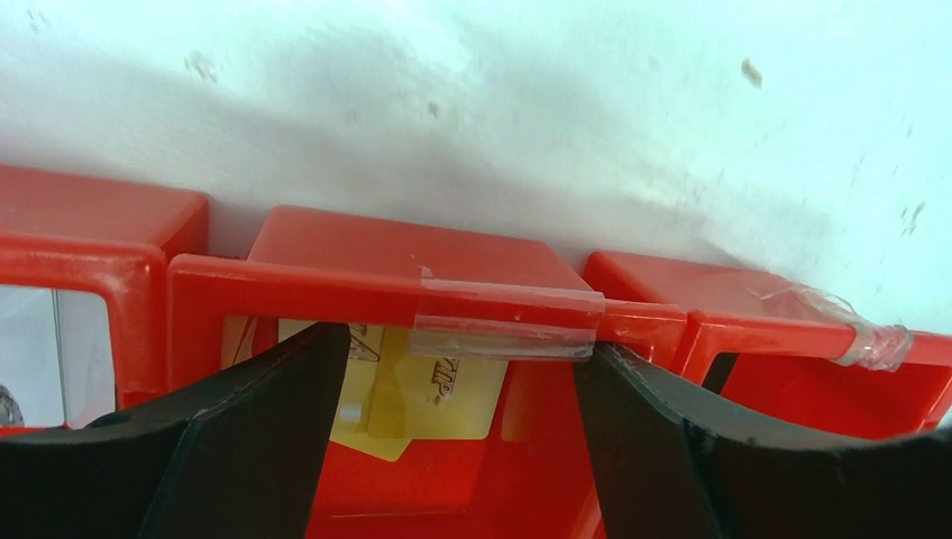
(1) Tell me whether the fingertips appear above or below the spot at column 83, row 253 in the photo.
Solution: Below.
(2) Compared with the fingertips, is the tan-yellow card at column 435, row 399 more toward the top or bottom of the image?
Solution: Bottom.
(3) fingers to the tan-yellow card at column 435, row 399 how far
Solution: About 58 millimeters.
